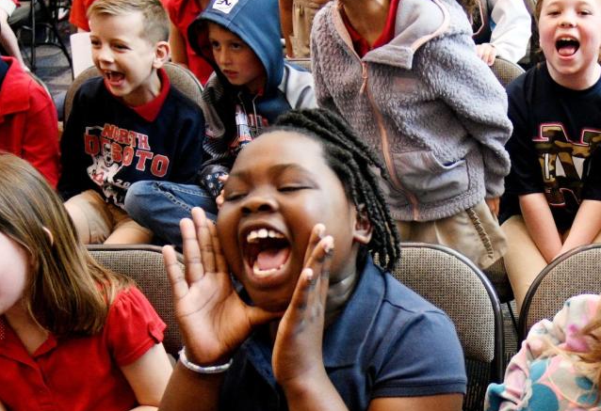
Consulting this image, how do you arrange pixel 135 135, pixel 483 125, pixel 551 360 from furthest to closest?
pixel 135 135, pixel 483 125, pixel 551 360

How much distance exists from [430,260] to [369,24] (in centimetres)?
72

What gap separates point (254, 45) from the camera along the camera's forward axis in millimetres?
2064

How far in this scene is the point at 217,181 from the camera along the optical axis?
2070 mm

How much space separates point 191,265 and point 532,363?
55 centimetres

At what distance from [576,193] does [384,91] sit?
2.06 feet

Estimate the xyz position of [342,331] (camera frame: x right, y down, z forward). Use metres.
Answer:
(0.06, 0.18, 1.07)

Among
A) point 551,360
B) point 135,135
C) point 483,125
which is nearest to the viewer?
point 551,360

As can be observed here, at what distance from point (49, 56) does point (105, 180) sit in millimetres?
3397

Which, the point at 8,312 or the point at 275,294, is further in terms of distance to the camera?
the point at 8,312

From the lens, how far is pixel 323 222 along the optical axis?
1.01m

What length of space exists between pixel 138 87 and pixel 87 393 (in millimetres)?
1083

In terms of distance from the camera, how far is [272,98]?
2.21 metres

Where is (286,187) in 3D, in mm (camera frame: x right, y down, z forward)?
(-18, -23, 1008)

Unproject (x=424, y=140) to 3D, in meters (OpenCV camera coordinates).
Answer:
(0.30, -0.15, 1.84)

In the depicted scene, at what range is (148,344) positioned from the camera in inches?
53.6

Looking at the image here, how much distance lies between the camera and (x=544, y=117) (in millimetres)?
2052

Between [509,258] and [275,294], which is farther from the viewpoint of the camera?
[509,258]

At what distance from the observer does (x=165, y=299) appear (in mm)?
1552

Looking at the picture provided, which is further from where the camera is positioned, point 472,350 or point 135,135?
point 135,135

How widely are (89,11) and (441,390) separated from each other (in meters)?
1.58

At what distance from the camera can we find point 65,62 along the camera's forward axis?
5162mm

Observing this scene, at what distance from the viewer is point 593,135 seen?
2.02m
